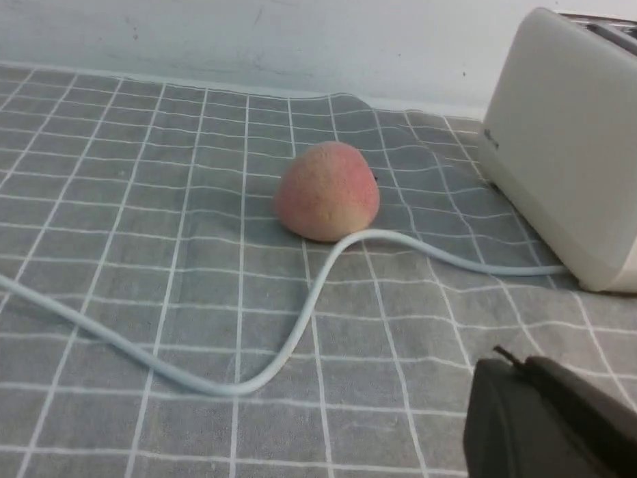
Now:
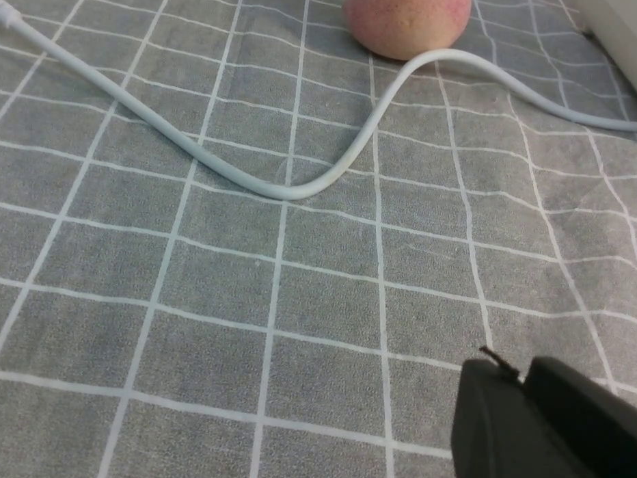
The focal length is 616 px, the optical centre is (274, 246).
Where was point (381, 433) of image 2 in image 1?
out of view
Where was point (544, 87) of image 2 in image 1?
[460, 245]
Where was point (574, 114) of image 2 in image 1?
[489, 268]
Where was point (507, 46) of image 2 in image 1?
[422, 210]
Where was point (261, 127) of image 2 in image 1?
[209, 327]
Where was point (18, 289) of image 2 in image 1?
out of view
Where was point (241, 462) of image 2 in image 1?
out of view
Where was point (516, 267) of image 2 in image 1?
[452, 428]
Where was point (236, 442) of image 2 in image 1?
out of view
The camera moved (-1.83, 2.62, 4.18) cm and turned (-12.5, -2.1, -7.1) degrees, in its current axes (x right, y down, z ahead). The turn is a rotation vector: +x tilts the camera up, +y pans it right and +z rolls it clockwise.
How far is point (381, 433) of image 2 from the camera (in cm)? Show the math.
In image 1: out of view, so can't triangulate
Depth ≈ 21.6 cm
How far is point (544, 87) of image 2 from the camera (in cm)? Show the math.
In image 1: (460, 245)
Lens distortion: small
Corrected for the turn = (460, 245) rotated by (12.5, 2.1, 7.1) degrees = (496, 133)
Shift in x = 496 − 544 = -48 px
Pixels from centre = 496 − 274 = 222 px
Depth = (focal length × move right − pixels from centre × move ahead) / shift = (616 × (-1.83) − 222 × 4.18) / (-48) = (-1127.28 − 927.96) / (-48) = -2055.24 / (-48) = 42.8 cm
